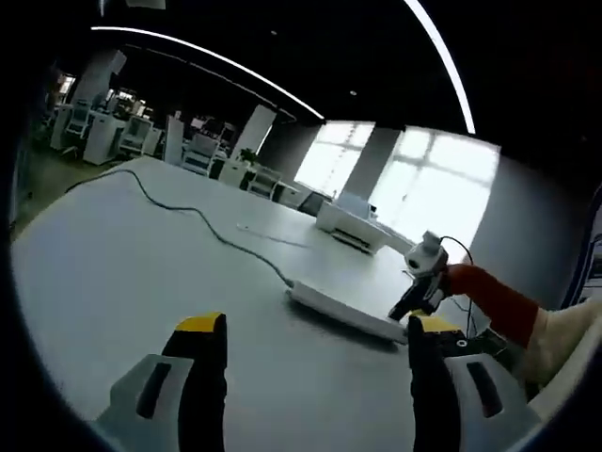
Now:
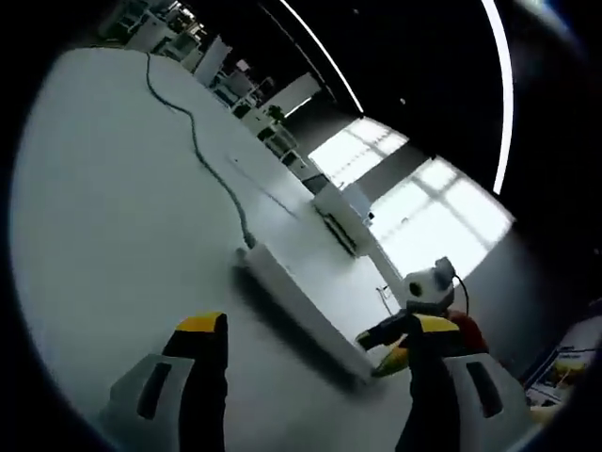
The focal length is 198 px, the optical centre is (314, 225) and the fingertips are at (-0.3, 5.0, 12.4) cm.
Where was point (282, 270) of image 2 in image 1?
[319, 292]
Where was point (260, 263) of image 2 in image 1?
[301, 293]
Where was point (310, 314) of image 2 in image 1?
[347, 312]
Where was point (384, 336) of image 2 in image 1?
[407, 306]
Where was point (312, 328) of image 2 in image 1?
[351, 319]
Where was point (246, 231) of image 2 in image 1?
[285, 278]
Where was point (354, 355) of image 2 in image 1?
[387, 327]
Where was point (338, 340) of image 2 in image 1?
[372, 321]
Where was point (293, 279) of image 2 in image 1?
[328, 296]
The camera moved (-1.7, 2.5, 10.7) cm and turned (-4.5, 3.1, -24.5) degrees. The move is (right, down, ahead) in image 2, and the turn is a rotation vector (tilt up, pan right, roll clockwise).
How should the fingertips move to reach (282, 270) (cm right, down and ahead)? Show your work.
Same point in image 1: (319, 292)
Lens distortion: small
Corrected for the turn = (319, 292) rotated by (4.5, -3.1, 24.5) degrees = (284, 270)
Shift in x = 284 − 282 = 2 px, too small to triangulate
Estimated depth ≈ 17.8 cm
Right of the camera = (x − centre x) × depth ÷ focal length = (282 − 314) × 17.8 ÷ 198 = -2.9 cm
Down from the camera = (y − centre y) × depth ÷ focal length = (270 − 225) × 17.8 ÷ 198 = 4.0 cm
Offset = (right, down, depth) − fingertips = (-2.9, 4.0, 17.8) − (-0.3, 5.0, 12.4) = (-2.6, -1.0, 5.4) cm
Between the fingers? no
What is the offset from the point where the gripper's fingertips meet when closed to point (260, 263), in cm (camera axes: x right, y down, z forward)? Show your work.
Same point in image 1: (301, 293)
Lens distortion: small
Corrected for the turn = (301, 293) rotated by (4.5, -3.1, 24.5) degrees = (267, 263)
Shift in x = 267 − 260 = 7 px, too small to triangulate
Estimated depth ≈ 17.9 cm
Right of the camera ≈ -5.1 cm
Down from the camera ≈ 3.5 cm
Offset = (right, down, depth) − fingertips = (-5.1, 3.5, 17.9) − (-0.3, 5.0, 12.4) = (-4.8, -1.5, 5.5) cm
Between the fingers? no
